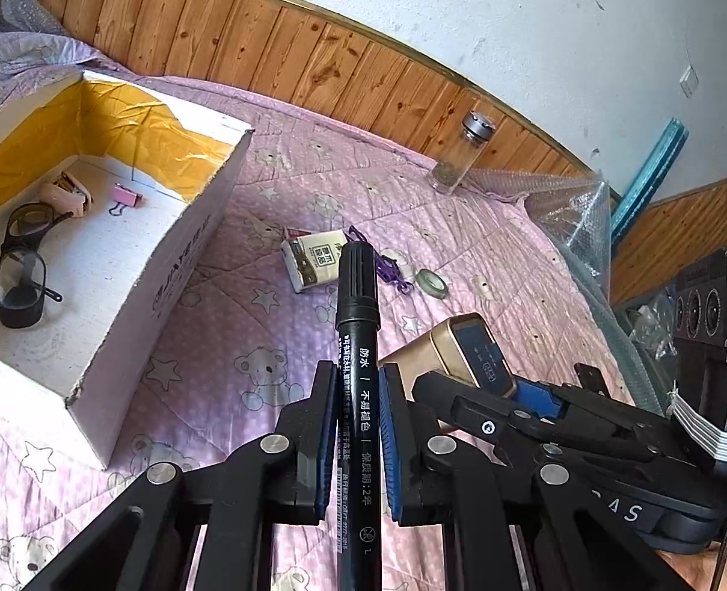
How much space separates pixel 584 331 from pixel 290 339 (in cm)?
61.6

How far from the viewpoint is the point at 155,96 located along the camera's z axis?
0.958ft

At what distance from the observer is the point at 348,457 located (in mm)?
105

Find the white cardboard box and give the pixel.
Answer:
[159, 290]

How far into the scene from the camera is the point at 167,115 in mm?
310

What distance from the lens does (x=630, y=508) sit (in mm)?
74

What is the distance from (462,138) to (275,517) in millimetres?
761

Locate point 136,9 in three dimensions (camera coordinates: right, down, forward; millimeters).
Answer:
(-428, -531, 436)

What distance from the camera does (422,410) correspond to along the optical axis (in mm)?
98

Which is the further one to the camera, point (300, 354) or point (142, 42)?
point (142, 42)

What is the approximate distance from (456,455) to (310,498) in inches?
1.33

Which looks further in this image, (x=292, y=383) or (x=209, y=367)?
(x=292, y=383)

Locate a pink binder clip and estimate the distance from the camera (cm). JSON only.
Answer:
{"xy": [127, 198], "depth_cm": 33.0}

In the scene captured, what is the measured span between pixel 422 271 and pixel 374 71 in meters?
0.443

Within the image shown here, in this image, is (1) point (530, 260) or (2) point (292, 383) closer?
(2) point (292, 383)

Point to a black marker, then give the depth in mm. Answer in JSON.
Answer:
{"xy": [357, 351], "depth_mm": 120}

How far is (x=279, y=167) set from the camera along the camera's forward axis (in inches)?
20.69

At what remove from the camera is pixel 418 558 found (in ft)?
0.798

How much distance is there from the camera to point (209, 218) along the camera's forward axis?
11.62 inches

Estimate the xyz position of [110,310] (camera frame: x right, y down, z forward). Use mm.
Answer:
(-213, 16, 260)
